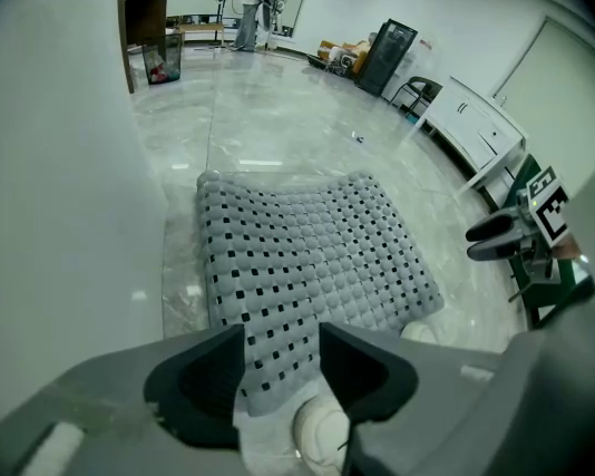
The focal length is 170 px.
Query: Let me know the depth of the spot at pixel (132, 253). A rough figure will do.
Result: around 14 centimetres
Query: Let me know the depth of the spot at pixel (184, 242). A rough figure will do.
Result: around 24 centimetres
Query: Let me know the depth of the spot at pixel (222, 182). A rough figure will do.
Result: around 26 centimetres
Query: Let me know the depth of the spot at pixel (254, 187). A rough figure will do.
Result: around 33 centimetres
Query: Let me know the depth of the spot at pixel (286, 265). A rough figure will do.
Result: around 26 centimetres
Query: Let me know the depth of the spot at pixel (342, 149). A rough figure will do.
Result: around 55 centimetres
